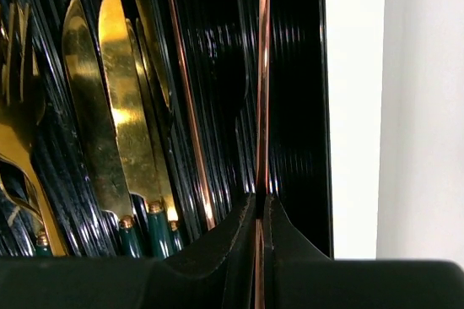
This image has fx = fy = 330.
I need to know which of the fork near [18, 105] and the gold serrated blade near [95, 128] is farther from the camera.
It would be the gold serrated blade.
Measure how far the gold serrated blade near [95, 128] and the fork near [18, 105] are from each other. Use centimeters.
I'd say 3.2 centimeters.
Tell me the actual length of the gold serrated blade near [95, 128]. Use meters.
Roughly 0.102 meters at its longest.
